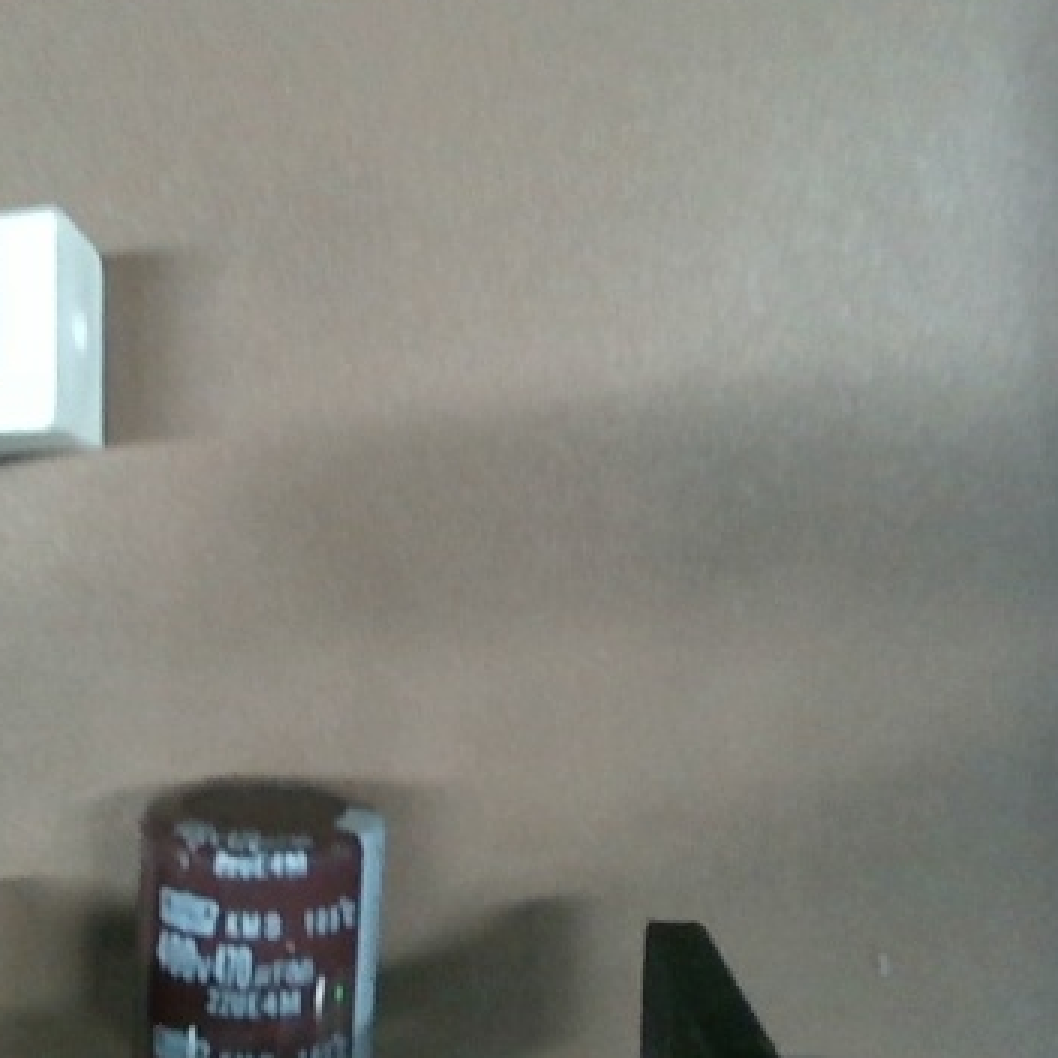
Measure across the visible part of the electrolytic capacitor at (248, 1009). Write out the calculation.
Real size ≈ 2.8 cm
Edge pixels: (143, 1004), (374, 1015)
Size in the image = √((374 − 143)² + (1015 − 1004)²) = 231 px
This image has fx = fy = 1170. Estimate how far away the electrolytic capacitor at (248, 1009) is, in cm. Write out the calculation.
Depth = focal length × real size ÷ size in the image = 1170 × 2.8 ÷ 231 = 14.2 cm
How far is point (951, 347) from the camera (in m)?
0.16
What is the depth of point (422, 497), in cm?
15.8
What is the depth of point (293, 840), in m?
0.13
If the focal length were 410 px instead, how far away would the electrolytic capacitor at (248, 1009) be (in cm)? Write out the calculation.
Depth = focal length × real size ÷ size in the image = 410 × 2.8 ÷ 231 = 5.0 cm
